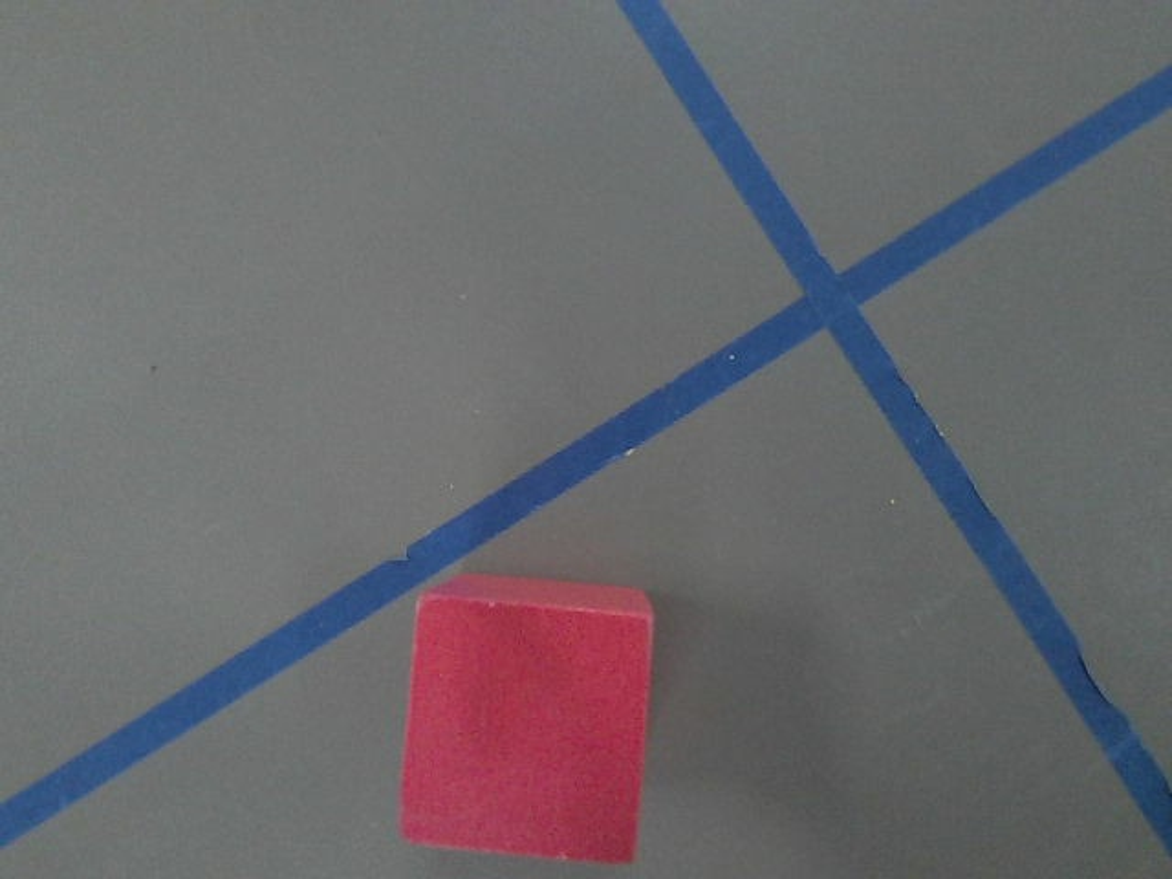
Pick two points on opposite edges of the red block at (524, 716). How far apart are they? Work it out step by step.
Actual size: about 4.9 cm
Edge pixels: (408, 707), (646, 727)
Size in the image = sqrt((646 - 408)^2 + (727 - 707)^2) = 239 px
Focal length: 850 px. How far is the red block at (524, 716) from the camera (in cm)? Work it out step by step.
Depth = focal length * actual size / size in the image = 850 * 4.9 / 239 = 17.4 cm
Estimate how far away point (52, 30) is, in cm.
23.0
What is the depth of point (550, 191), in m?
0.227
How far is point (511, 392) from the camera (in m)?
0.224
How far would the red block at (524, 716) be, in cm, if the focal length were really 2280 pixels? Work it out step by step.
Depth = focal length * actual size / size in the image = 2280 * 4.9 / 239 = 46.7 cm
